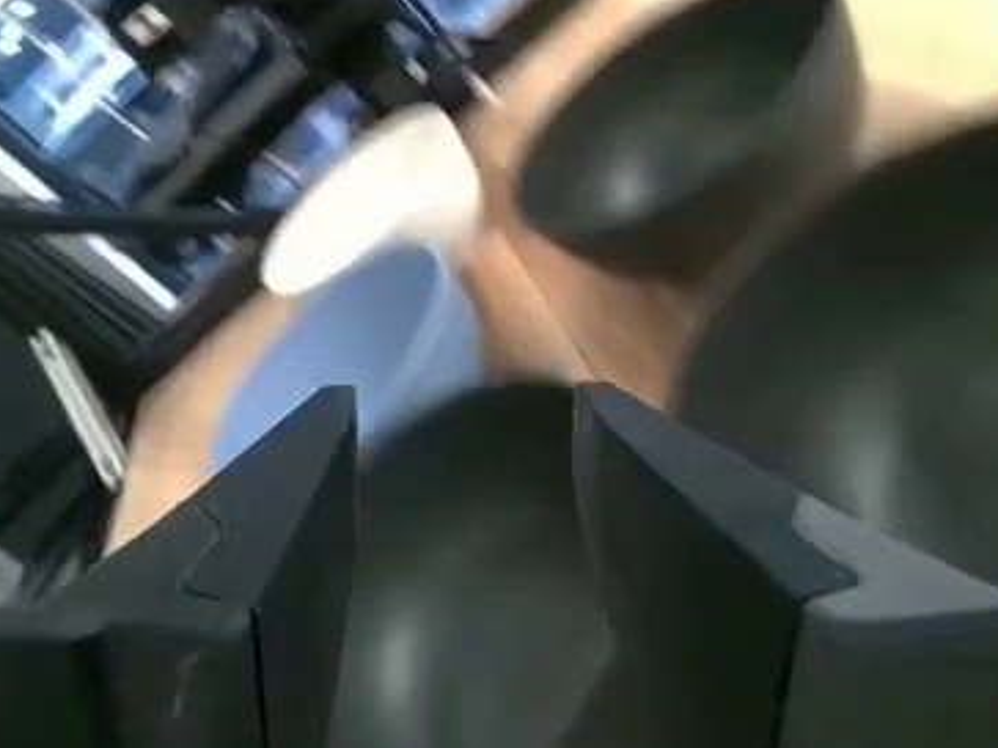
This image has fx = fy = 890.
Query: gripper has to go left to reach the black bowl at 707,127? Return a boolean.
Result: False
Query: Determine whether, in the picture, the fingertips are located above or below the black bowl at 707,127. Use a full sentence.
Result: The fingertips appear below the black bowl at 707,127 in the picture.
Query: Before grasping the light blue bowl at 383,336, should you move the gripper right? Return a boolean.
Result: False
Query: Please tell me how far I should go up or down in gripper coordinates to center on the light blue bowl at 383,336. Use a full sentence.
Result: The up/down move of the end effector in its own frame that lines it up with the light blue bowl at 383,336 is 14.9 centimetres down.
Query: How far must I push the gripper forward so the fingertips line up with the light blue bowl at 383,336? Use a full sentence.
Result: In the gripper's forward direction, the gap from the tips to the light blue bowl at 383,336 measures 34.3 centimetres.
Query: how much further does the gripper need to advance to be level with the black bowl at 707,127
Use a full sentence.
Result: Ignoring sideways offset, the black bowl at 707,127 is ahead of the fingertips along the approach axis by 32.9 centimetres.
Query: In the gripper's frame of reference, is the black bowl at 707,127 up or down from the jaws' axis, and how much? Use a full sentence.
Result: The gripper's vertical error to the black bowl at 707,127, expressed in its own frame, is 3.2 centimetres down.
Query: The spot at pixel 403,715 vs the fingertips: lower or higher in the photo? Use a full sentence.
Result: The spot at pixel 403,715 is lower in the photo.
